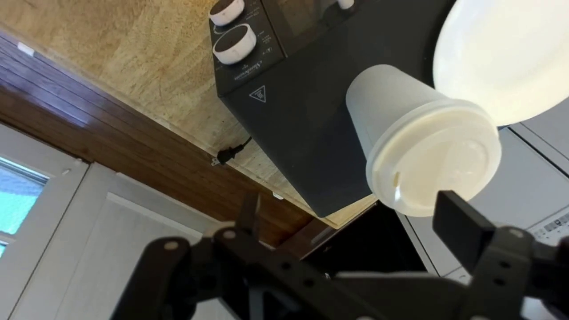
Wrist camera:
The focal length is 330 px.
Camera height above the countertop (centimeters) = 46
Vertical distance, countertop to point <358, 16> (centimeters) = 20
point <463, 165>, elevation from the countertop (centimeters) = 32
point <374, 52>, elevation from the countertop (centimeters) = 20
